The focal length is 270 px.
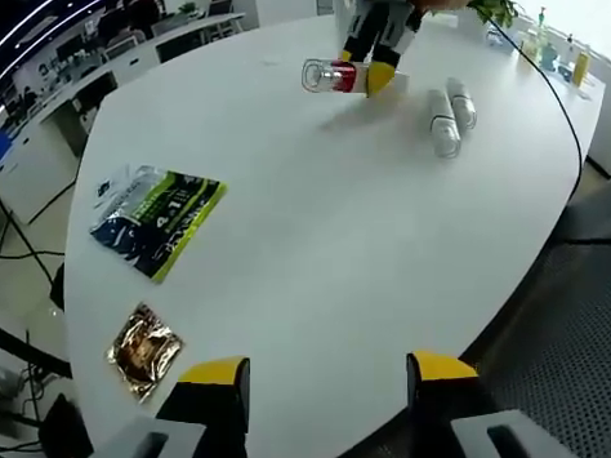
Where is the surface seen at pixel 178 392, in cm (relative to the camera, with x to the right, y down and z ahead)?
(-4.3, 5.3, 7.0)

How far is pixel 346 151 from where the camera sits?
10.82 inches

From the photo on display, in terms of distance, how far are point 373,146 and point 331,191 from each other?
0.269 feet

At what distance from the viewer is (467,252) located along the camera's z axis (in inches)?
7.28

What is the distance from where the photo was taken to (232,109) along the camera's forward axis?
0.377 metres

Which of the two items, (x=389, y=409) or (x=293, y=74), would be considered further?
(x=293, y=74)

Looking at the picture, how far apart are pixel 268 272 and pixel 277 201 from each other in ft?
0.234

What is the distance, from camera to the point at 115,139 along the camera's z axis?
16.12 inches

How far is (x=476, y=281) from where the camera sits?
0.169 meters

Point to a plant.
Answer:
[494,8]

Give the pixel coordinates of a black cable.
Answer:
(560, 106)

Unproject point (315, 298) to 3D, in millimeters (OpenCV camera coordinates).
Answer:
(6, 47, 181)

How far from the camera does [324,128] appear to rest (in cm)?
30.7

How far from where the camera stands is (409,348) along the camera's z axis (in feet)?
0.493

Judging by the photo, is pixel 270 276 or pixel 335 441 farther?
pixel 270 276

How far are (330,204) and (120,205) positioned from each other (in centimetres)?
24.8

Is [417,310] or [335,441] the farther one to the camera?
[417,310]

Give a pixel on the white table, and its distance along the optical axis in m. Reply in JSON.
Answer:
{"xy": [325, 244], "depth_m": 0.207}

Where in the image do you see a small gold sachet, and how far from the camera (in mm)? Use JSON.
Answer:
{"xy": [143, 348], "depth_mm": 167}

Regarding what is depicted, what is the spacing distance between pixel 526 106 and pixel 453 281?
1.397ft

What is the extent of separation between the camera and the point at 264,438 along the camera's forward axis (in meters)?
0.127
